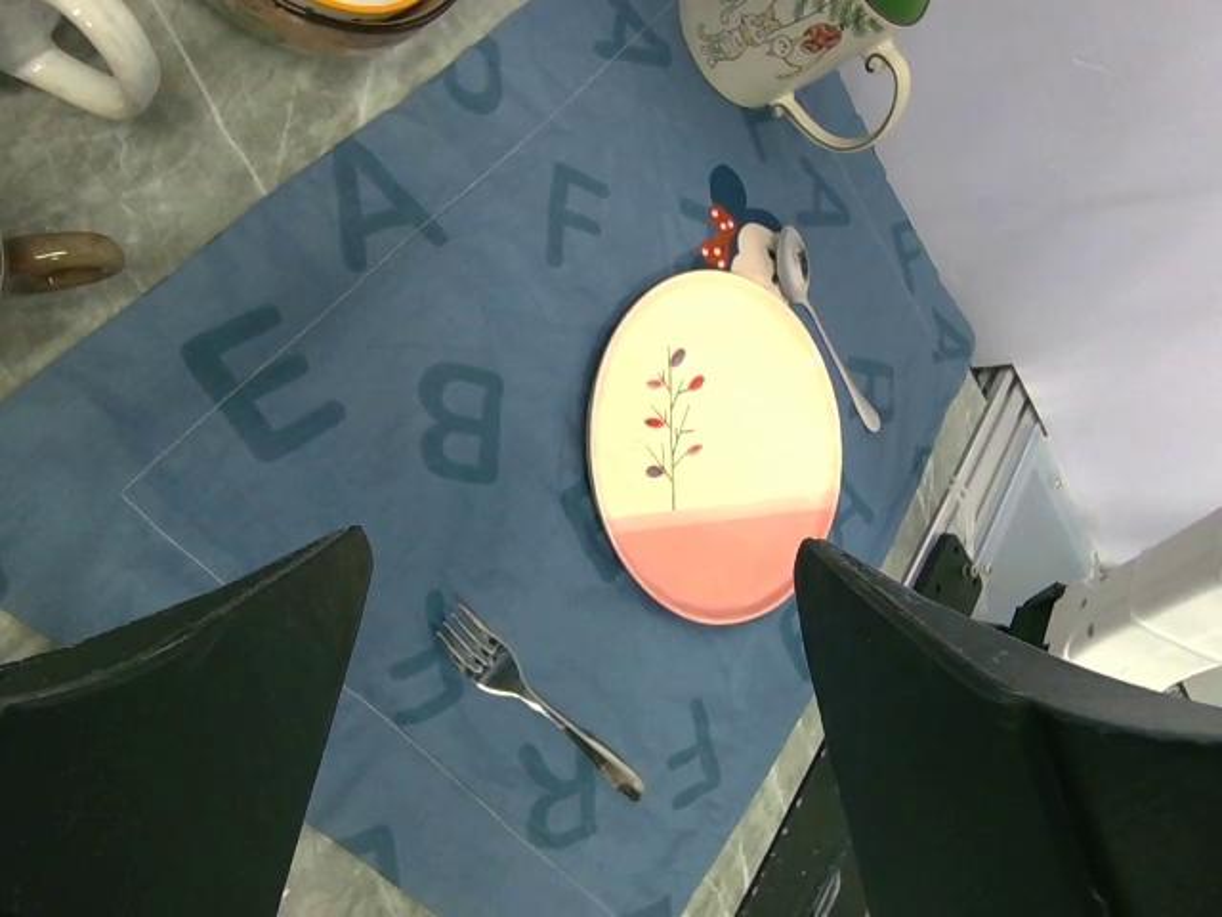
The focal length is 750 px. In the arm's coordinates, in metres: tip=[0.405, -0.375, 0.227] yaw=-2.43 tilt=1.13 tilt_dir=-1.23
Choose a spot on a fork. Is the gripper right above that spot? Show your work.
Fork: pixel (478, 650)
Where the gripper would land: (306, 550)
Error right in the picture: about 0.081 m
Error up in the picture: about -0.046 m
Picture right, in the arm's axes = (cos(yaw), sin(yaw)) = (cos(-2.43), sin(-2.43)) = (-0.757, -0.653)
Picture up, in the arm's axes = (-sin(yaw), cos(yaw)) = (0.653, -0.757)
Move = error right * picture right + error up * picture up = 0.081 * (-0.757, -0.653) + (-0.046) * (0.653, -0.757) = (-0.091, -0.018) m
Target = tip + move = (0.405, -0.375) + (-0.091, -0.018) = (0.314, -0.393) m
Distance to move = sqrt((-0.091)^2 + (-0.018)^2) = 0.093 m
Lined up (within 0.02 m)? 0.093 >= 0.02, so no
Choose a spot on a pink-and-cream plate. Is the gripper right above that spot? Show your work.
Pink-and-cream plate: pixel (715, 419)
Where the gripper would land: (306, 550)
Error right in the picture: about 0.228 m
Error up in the picture: about 0.081 m
Picture right, in the arm's axes = (cos(yaw), sin(yaw)) = (cos(-2.43), sin(-2.43)) = (-0.757, -0.653)
Picture up, in the arm's axes = (-sin(yaw), cos(yaw)) = (0.653, -0.757)
Move = error right * picture right + error up * picture up = 0.228 * (-0.757, -0.653) + 0.081 * (0.653, -0.757) = (-0.120, -0.210) m
Target = tip + move = (0.405, -0.375) + (-0.120, -0.210) = (0.285, -0.585) m
Distance to move = sqrt((-0.120)^2 + (-0.210)^2) = 0.242 m
Lined up (within 0.02 m)? 0.242 >= 0.02, so no
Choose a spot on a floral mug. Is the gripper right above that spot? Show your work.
Floral mug: pixel (757, 48)
Where the gripper would land: (306, 550)
Error right in the picture: about 0.223 m
Error up in the picture: about 0.295 m
Picture right, in the arm's axes = (cos(yaw), sin(yaw)) = (cos(-2.43), sin(-2.43)) = (-0.757, -0.653)
Picture up, in the arm's axes = (-sin(yaw), cos(yaw)) = (0.653, -0.757)
Move = error right * picture right + error up * picture up = 0.223 * (-0.757, -0.653) + 0.295 * (0.653, -0.757) = (0.024, -0.369) m
Target = tip + move = (0.405, -0.375) + (0.024, -0.369) = (0.429, -0.744) m
Distance to move = sqrt(0.024^2 + (-0.369)^2) = 0.370 m
Lined up (within 0.02 m)? 0.370 >= 0.02, so no
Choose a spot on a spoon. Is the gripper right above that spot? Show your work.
Spoon: pixel (791, 249)
Where the gripper would land: (306, 550)
Error right in the picture: about 0.289 m
Error up in the picture: about 0.199 m
Picture right, in the arm's axes = (cos(yaw), sin(yaw)) = (cos(-2.43), sin(-2.43)) = (-0.757, -0.653)
Picture up, in the arm's axes = (-sin(yaw), cos(yaw)) = (0.653, -0.757)
Move = error right * picture right + error up * picture up = 0.289 * (-0.757, -0.653) + 0.199 * (0.653, -0.757) = (-0.089, -0.339) m
Target = tip + move = (0.405, -0.375) + (-0.089, -0.339) = (0.316, -0.714) m
Distance to move = sqrt((-0.089)^2 + (-0.339)^2) = 0.350 m
Lined up (within 0.02 m)? 0.350 >= 0.02, so no
